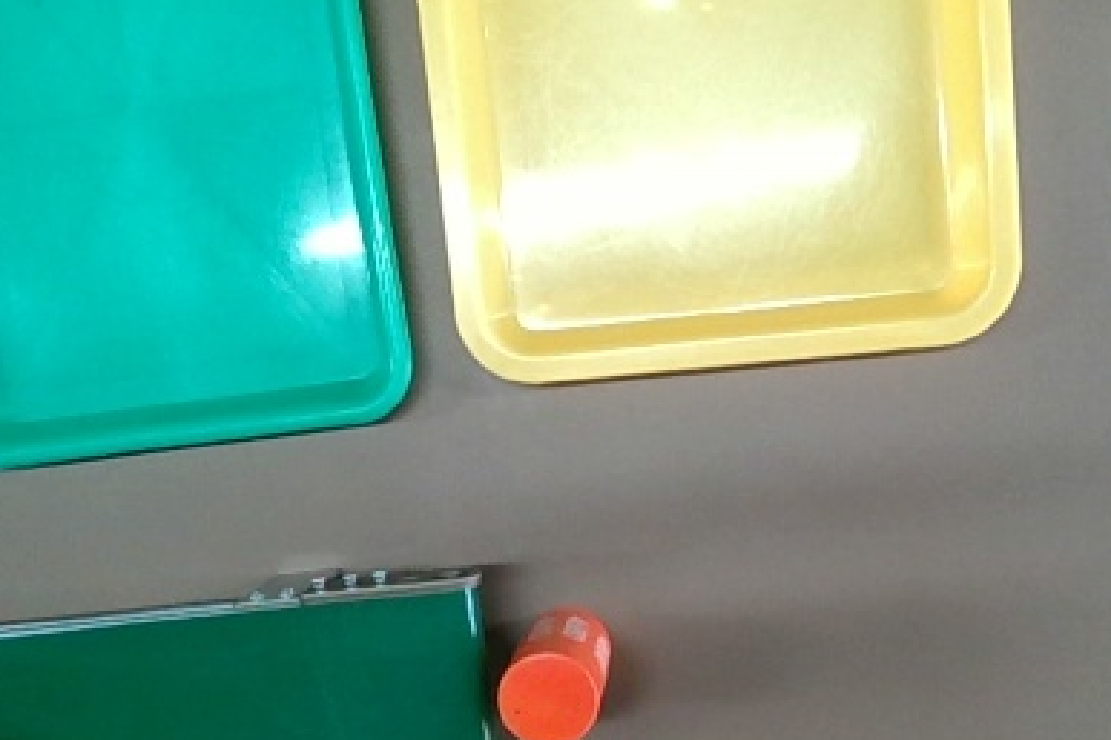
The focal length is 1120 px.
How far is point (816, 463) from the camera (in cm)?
55.6
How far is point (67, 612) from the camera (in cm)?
59.5
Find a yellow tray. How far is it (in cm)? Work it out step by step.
Location: (719, 1)
Endpoints: (432, 86), (1009, 54)
Span in pixels = √((1009 − 432)² + (86 − 54)²) = 578 px
Real span ≈ 26.4 cm
Depth = focal length × real span / span in pixels = 1120 × 26.4 / 578 = 51.2 cm
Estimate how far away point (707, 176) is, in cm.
54.0
